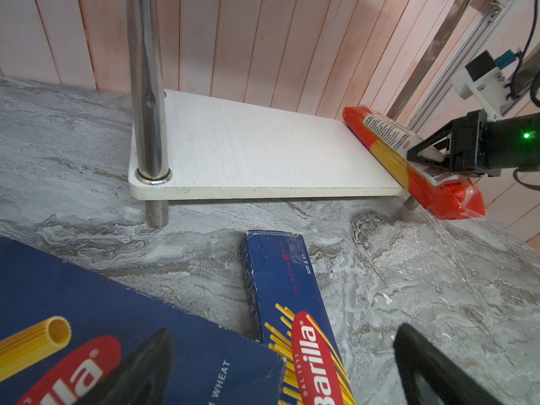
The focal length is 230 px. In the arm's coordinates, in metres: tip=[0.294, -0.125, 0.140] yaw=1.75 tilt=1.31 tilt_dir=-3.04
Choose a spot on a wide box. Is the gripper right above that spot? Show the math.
Wide box: pixel (106, 297)
Where the gripper would land: (252, 379)
Offset right in the image ≈ -0.093 m
Offset up in the image ≈ 0.033 m
Image right, in the arm's axes = (cos(yaw), sin(yaw)) = (cos(1.75), sin(1.75)) = (-0.178, 0.984)
Image up, in the arm's axes = (-sin(yaw), cos(yaw)) = (-0.984, -0.178)
Move = offset right × image right + offset up × image up = -0.093 × (-0.178, 0.984) + 0.033 × (-0.984, -0.178) = (-0.016, -0.097) m
Goal = tip + move = (0.294, -0.125) + (-0.016, -0.097) = (0.278, -0.222) m
Length of the move = √((-0.016)² + (-0.097)²) = 0.098 m
Lined up (within 0.02 m)? 0.098 ≥ 0.02, so no
